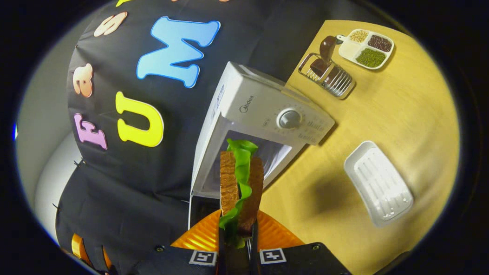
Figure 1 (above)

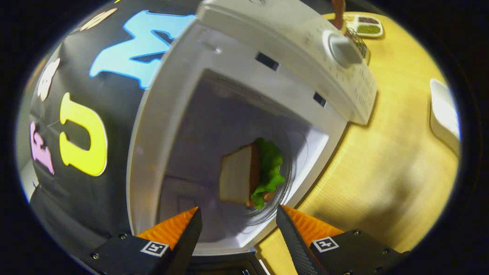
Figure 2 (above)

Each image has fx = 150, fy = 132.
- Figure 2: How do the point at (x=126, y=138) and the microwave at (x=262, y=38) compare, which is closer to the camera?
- Should be the microwave at (x=262, y=38).
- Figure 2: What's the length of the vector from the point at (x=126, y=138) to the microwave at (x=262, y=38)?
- It comes to 46.1 cm.
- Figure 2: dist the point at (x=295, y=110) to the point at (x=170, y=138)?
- They're about 11.8 cm apart.
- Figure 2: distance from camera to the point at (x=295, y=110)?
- 14.2 cm or so.
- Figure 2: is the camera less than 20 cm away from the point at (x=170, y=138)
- yes
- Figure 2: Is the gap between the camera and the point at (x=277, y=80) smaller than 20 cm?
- yes
